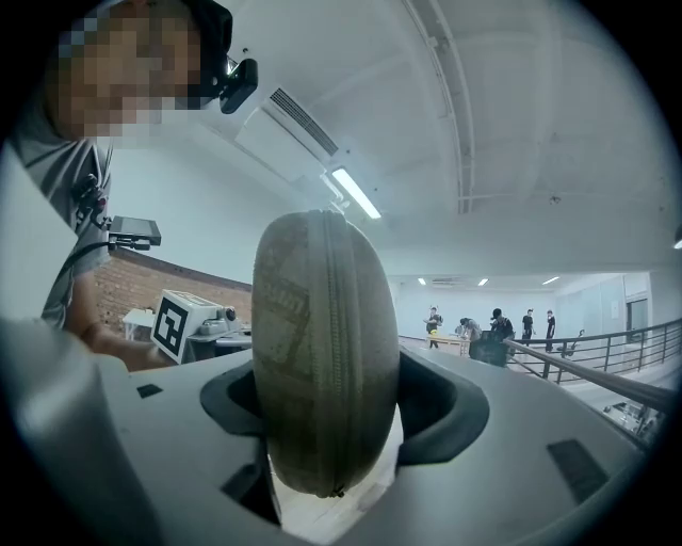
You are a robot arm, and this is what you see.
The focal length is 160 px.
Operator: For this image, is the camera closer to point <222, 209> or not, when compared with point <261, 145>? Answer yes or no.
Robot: No
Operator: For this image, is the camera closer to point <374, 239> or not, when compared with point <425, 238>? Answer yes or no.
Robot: No
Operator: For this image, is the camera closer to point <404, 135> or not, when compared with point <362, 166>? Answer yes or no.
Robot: Yes
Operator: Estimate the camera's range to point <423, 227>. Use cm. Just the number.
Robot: 341
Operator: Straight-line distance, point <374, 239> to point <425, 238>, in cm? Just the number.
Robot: 129
